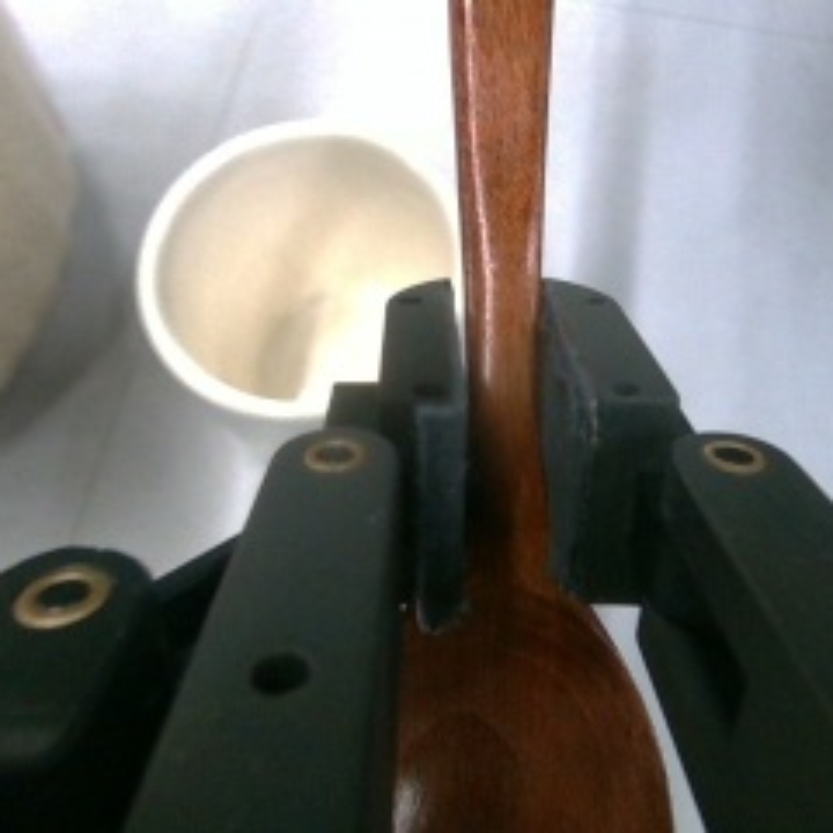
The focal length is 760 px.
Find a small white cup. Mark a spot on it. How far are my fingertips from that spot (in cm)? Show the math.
Where the fingertips would meet: pixel (474, 384), depth ~ 10.8 cm
Small white cup: pixel (300, 223), depth ~ 17.5 cm
Forward = object depth - fingertip depth = 17.5 - 10.8 = 6.7 cm
Right of the fingertips ~ -3.7 cm
Down from the fingertips ~ -4.0 cm
Straight-line distance = sqrt(forward**2 + right**2 + down**2) = sqrt(6.7**2 + (-3.7)**2 + (-4.0)**2) = 8.6 cm
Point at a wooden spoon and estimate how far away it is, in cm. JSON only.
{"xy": [529, 754], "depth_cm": 9.4}
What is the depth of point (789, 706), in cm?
5.4
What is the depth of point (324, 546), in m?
0.07
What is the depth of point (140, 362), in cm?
21.1
